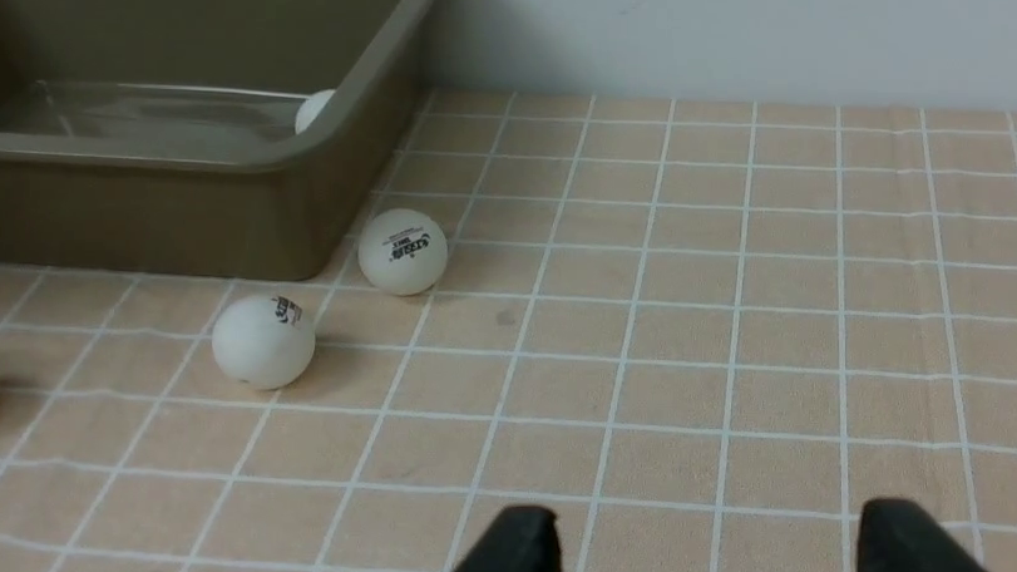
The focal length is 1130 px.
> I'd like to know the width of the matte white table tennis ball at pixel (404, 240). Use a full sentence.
The matte white table tennis ball at pixel (404, 240) measures 1.5 in across.
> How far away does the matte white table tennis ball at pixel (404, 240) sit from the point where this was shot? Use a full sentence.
The distance from the camera to the matte white table tennis ball at pixel (404, 240) comes out to 20.1 in.
